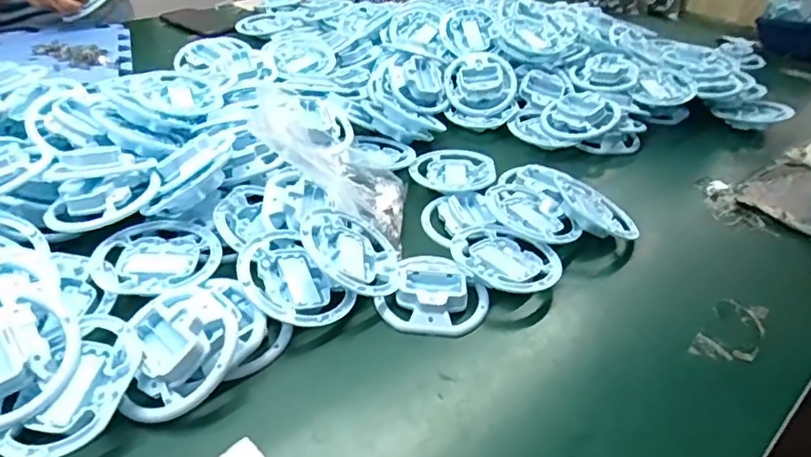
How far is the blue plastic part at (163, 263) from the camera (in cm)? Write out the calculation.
Endpoints: (91, 277), (219, 239)
Actual span ≈ 12.0 cm
Apparent span = √((219 - 91)² + (277 - 239)²) = 134 px
Focal length ≈ 550 px
Distance from the camera = focal length · actual span / apparent span = 550 · 12.0 / 134 = 49.3 cm
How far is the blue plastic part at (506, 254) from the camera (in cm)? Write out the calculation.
Endpoints: (452, 238), (557, 282)
Actual span ≈ 11.0 cm
Apparent span = √((557 - 452)² + (282 - 238)²) = 114 px
Distance from the camera = focal length · actual span / apparent span = 550 · 11.0 / 114 = 53.1 cm
